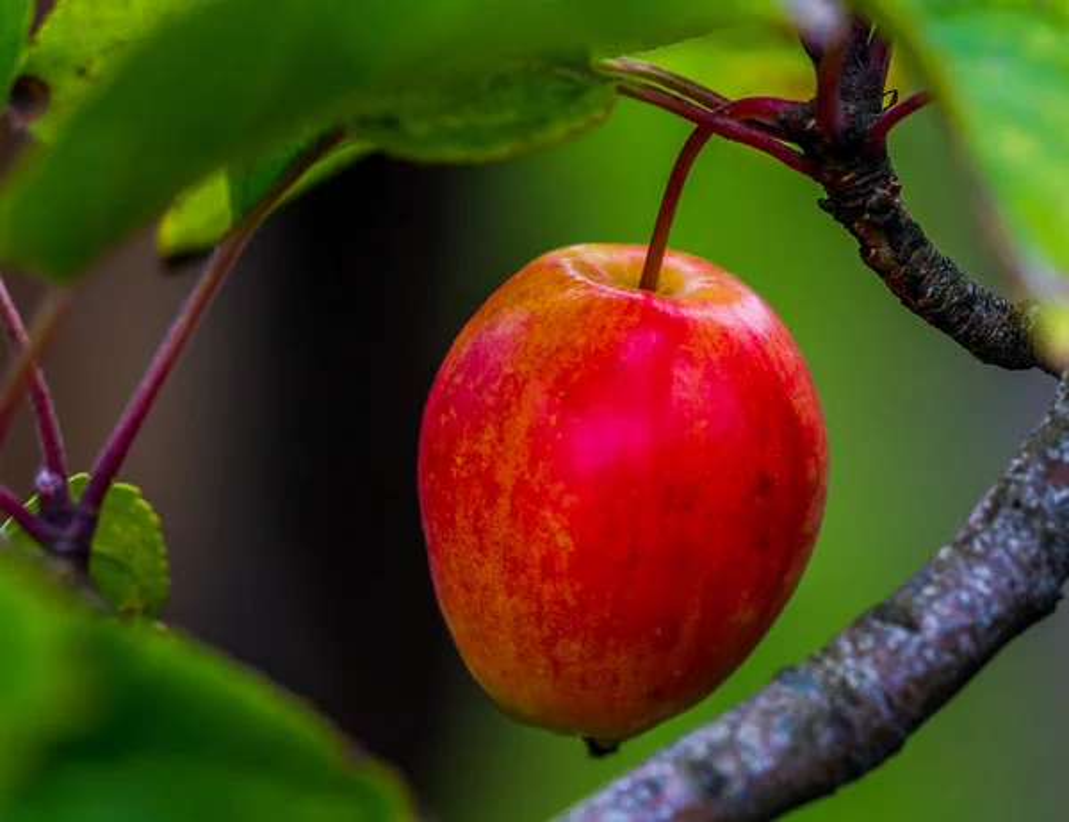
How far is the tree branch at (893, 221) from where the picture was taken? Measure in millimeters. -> about 180 millimeters
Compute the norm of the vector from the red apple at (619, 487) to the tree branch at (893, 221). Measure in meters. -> about 0.033 meters
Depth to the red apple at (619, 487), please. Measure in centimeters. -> about 17.9 centimeters
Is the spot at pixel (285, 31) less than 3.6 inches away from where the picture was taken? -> no
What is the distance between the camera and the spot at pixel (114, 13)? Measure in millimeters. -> about 194 millimeters
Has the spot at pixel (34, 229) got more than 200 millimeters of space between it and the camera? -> no
